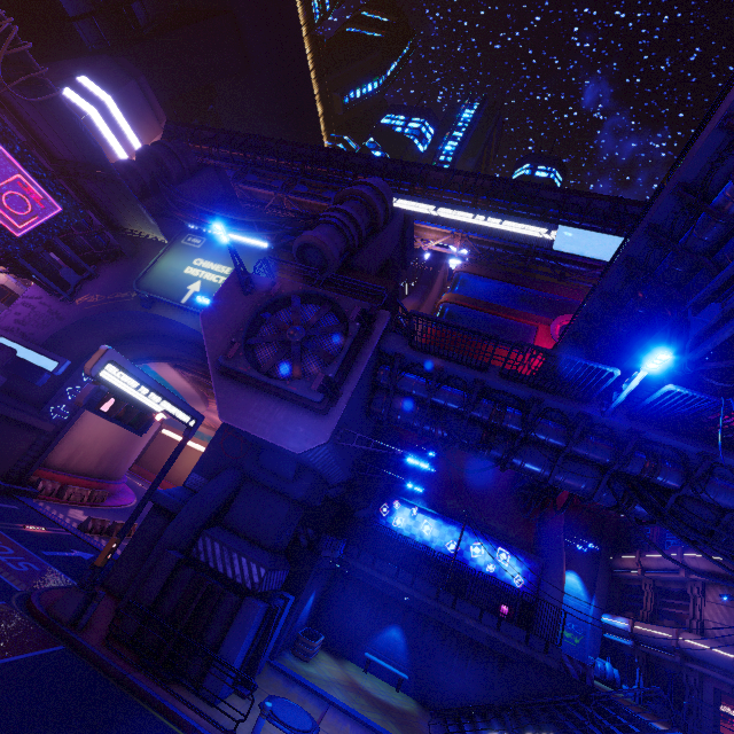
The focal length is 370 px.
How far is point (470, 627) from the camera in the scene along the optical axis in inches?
792

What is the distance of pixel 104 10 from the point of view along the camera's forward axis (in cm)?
5756

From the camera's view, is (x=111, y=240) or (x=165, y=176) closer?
(x=111, y=240)

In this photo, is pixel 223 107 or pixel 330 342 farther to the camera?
pixel 223 107

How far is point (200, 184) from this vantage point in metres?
29.5

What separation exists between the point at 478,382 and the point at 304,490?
7.58m

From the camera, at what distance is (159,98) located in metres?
65.8

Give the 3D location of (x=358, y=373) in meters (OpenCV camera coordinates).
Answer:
(-0.30, 0.22, 12.95)

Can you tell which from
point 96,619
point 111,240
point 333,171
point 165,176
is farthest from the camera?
point 333,171

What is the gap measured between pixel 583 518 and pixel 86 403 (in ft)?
126

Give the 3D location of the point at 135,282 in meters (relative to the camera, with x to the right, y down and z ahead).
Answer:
(-14.05, -5.12, 22.31)

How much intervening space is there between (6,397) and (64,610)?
1563 cm

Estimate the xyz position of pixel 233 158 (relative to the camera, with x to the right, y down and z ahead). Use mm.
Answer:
(-19853, -30929, 54531)

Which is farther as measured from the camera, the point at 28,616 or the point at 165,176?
the point at 165,176

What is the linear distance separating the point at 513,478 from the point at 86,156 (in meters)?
34.6

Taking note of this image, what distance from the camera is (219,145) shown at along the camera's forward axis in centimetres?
5397

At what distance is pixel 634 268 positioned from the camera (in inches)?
534

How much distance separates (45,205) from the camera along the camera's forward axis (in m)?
19.4

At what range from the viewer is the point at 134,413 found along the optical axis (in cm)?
1112

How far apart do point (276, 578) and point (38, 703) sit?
696 cm

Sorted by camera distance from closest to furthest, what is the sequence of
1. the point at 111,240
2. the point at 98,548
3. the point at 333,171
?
1. the point at 98,548
2. the point at 111,240
3. the point at 333,171

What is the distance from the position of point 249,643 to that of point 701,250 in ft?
62.5

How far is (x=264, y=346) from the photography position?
13.3 metres
